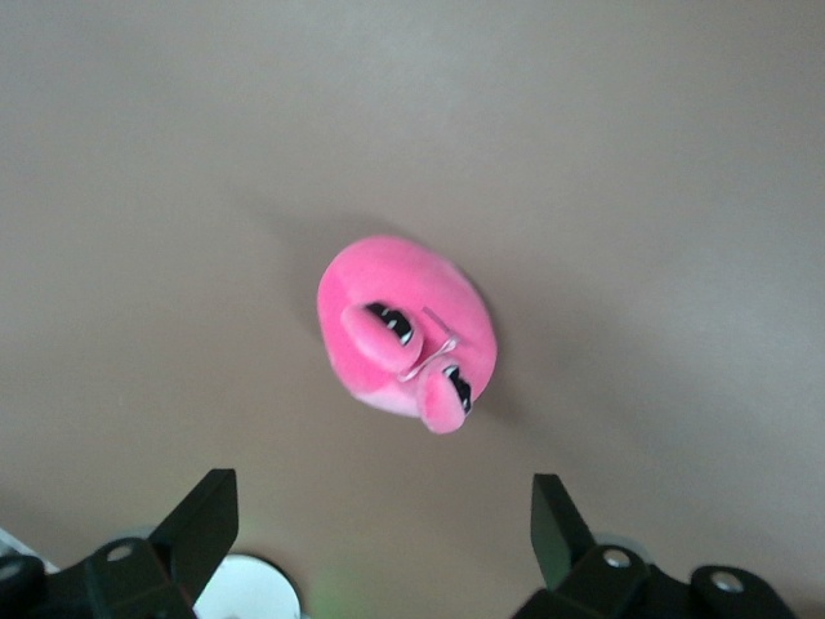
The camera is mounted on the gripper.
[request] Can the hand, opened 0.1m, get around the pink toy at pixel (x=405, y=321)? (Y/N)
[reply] N
